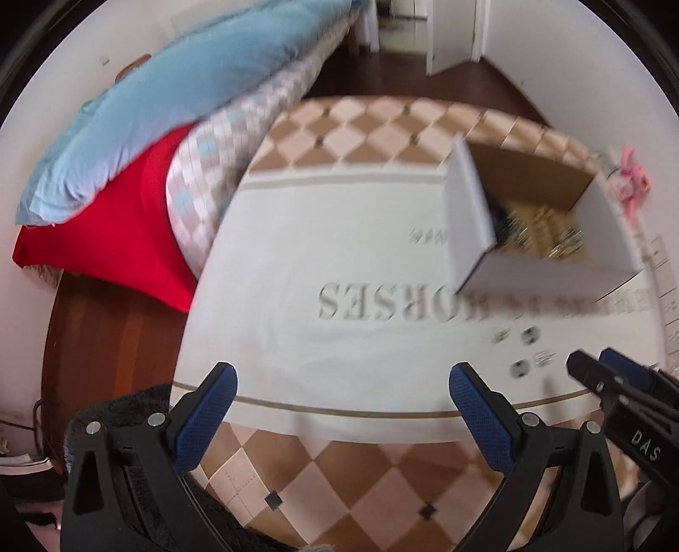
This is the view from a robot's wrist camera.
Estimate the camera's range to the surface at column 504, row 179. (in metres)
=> 0.211 m
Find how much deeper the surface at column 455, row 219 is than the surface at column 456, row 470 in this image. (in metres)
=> 0.060 m
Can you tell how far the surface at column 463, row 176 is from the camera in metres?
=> 0.173 m
